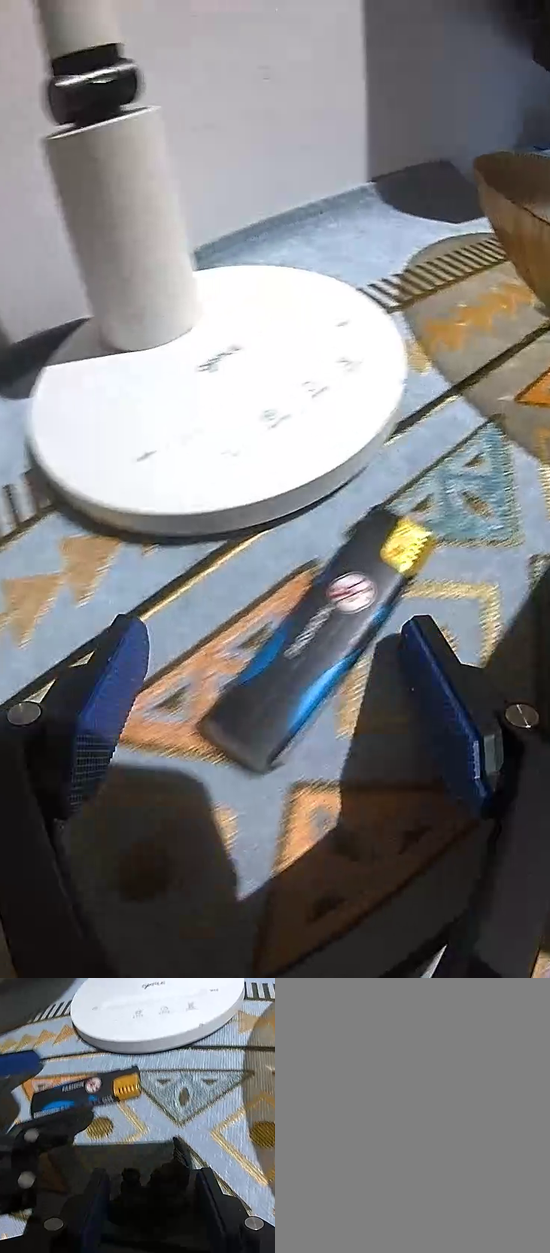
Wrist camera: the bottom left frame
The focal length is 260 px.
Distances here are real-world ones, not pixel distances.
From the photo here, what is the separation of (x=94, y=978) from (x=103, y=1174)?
20.5 centimetres

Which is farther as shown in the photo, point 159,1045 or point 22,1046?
point 22,1046

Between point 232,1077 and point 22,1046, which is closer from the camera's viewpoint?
point 232,1077

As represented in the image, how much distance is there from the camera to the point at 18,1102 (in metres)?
0.194

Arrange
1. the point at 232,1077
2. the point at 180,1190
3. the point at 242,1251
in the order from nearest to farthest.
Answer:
the point at 242,1251
the point at 180,1190
the point at 232,1077

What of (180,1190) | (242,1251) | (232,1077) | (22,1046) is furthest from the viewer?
(22,1046)

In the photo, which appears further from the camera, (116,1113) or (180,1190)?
(116,1113)

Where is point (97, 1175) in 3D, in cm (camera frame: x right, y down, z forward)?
(-1.8, 2.7, 11.2)

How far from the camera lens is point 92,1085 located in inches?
6.48

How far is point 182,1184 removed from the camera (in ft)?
0.387

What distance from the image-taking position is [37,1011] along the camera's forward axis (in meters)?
0.262

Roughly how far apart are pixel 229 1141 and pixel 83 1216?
0.286 ft

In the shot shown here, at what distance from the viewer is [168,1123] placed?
0.148 metres

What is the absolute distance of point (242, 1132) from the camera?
13.3cm

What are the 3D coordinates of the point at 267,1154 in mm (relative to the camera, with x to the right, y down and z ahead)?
(69, 21, 123)

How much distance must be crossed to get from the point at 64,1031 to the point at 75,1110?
11.4cm

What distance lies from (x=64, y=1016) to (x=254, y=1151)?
0.214 meters

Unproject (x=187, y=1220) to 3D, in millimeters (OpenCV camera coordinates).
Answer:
(25, 52, 118)

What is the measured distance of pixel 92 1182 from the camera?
4.24 inches

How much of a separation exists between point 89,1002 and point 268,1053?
0.510 ft

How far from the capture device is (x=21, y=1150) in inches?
4.42

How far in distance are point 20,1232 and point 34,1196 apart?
2.41 inches

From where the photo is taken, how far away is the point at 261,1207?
11.0 centimetres
